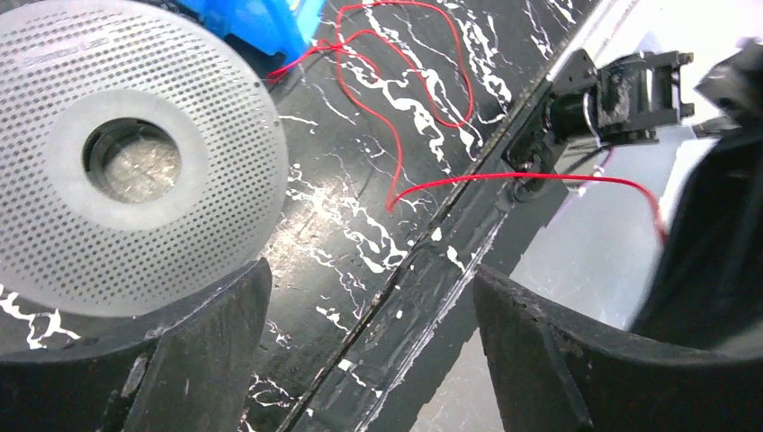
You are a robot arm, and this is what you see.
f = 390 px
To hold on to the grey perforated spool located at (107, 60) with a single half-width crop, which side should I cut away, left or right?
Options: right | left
right
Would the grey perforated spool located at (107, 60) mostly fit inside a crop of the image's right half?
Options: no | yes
no
